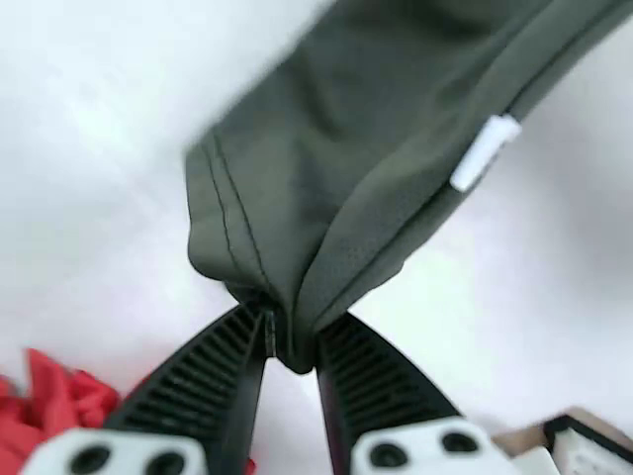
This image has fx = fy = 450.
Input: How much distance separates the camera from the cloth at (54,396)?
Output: 27.0 cm
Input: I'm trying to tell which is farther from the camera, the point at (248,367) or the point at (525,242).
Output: The point at (525,242)
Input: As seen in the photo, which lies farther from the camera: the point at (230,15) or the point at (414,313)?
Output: The point at (414,313)
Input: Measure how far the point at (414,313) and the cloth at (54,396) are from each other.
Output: 22.1 cm
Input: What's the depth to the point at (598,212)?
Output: 22.9 cm
